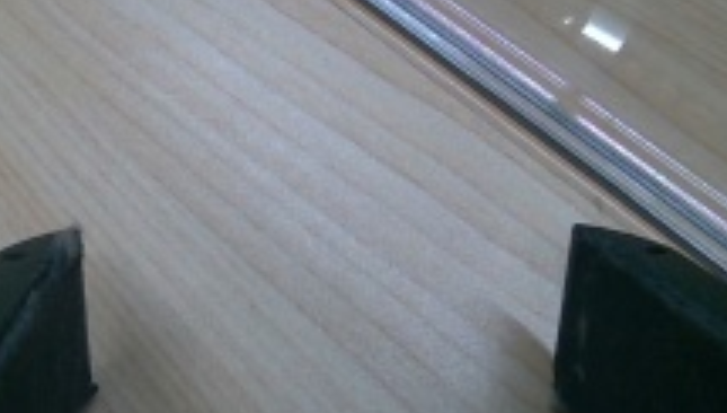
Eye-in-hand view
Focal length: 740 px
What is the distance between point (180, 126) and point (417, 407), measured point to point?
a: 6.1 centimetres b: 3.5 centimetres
a
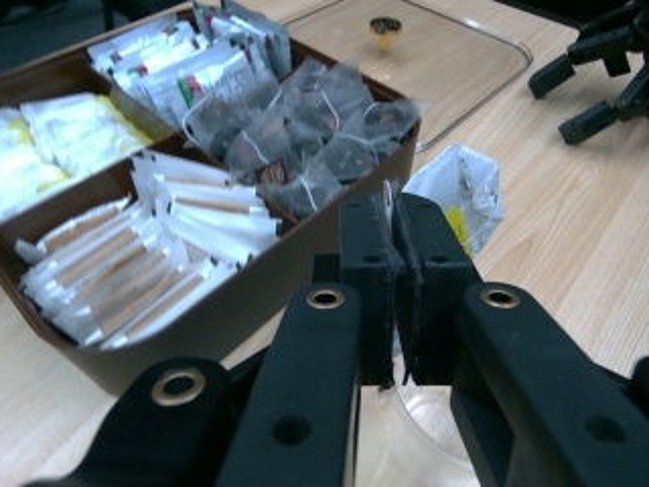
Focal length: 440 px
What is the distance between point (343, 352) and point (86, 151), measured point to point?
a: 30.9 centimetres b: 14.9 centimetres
a
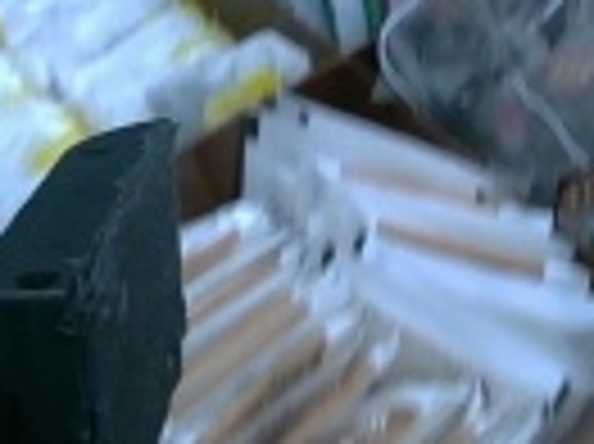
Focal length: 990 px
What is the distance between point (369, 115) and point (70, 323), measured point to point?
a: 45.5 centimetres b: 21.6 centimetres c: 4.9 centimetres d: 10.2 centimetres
b
